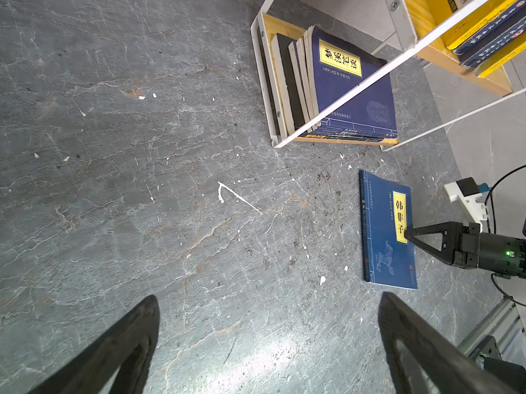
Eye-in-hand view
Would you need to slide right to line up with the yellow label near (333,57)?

yep

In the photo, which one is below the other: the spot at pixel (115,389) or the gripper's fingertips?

the spot at pixel (115,389)

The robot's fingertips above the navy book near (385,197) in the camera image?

nope

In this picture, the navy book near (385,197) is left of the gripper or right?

right

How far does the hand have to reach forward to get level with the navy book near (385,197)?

0.319 meters

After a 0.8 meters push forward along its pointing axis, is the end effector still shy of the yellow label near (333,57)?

nope

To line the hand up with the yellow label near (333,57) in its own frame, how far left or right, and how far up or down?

0.096 meters to the right, 0.087 meters up

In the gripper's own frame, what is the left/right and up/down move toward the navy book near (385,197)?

0.228 meters to the right, 0.141 meters down

